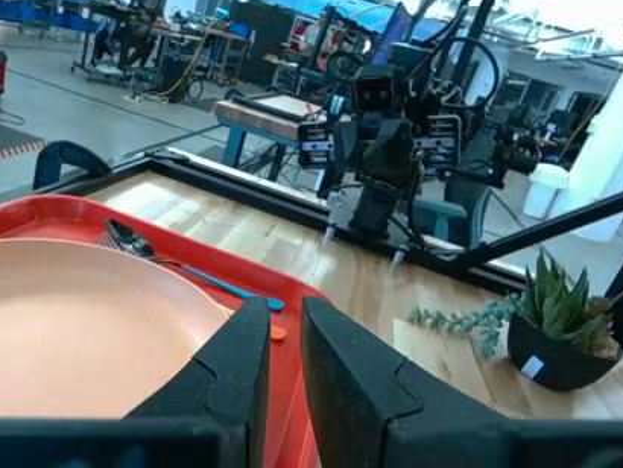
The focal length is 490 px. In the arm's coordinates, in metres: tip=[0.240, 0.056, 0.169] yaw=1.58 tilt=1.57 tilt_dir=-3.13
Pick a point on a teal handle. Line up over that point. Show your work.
Teal handle: at (219, 283)
Going straight down, the gripper lands: below the picture
Offset right in the picture ≈ 0.003 m
Offset up in the picture ≈ 0.362 m
Picture right, in the arm's axes = (cos(yaw), sin(yaw)) = (cos(1.58), sin(1.58)) = (-0.009, 1.000)
Picture up, in the arm's axes = (-sin(yaw), cos(yaw)) = (-1.000, -0.009)
Move = offset right * picture right + offset up * picture up = 0.003 * (-0.009, 1.000) + 0.362 * (-1.000, -0.009) = (-0.362, 0.000) m
Goal = tip + move = (0.240, 0.056) + (-0.362, 0.000) = (-0.122, 0.056) m
Distance to move = sqrt((-0.362)^2 + 0.000^2) = 0.362 m
Lined up to begin with (within 0.02 m)? 0.362 >= 0.02, so no
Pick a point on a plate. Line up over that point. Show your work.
Plate: at (17, 327)
Going straight down, the gripper lands: below the picture
Offset right in the picture ≈ -0.139 m
Offset up in the picture ≈ 0.214 m
Picture right, in the arm's axes = (cos(yaw), sin(yaw)) = (cos(1.58), sin(1.58)) = (-0.009, 1.000)
Picture up, in the arm's axes = (-sin(yaw), cos(yaw)) = (-1.000, -0.009)
Move = offset right * picture right + offset up * picture up = -0.139 * (-0.009, 1.000) + 0.214 * (-1.000, -0.009) = (-0.213, -0.141) m
Goal = tip + move = (0.240, 0.056) + (-0.213, -0.141) = (0.027, -0.085) m
Distance to move = sqrt((-0.213)^2 + (-0.141)^2) = 0.255 m
Lined up to begin with (within 0.02 m)? 0.255 >= 0.02, so no
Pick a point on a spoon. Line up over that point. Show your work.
Spoon: at (117, 231)
Going straight down, the gripper lands: below the picture
Offset right in the picture ≈ -0.110 m
Offset up in the picture ≈ 0.376 m
Picture right, in the arm's axes = (cos(yaw), sin(yaw)) = (cos(1.58), sin(1.58)) = (-0.009, 1.000)
Picture up, in the arm's axes = (-sin(yaw), cos(yaw)) = (-1.000, -0.009)
Move = offset right * picture right + offset up * picture up = -0.110 * (-0.009, 1.000) + 0.376 * (-1.000, -0.009) = (-0.375, -0.113) m
Goal = tip + move = (0.240, 0.056) + (-0.375, -0.113) = (-0.135, -0.057) m
Distance to move = sqrt((-0.375)^2 + (-0.113)^2) = 0.392 m
Lined up to begin with (within 0.02 m)? 0.392 >= 0.02, so no
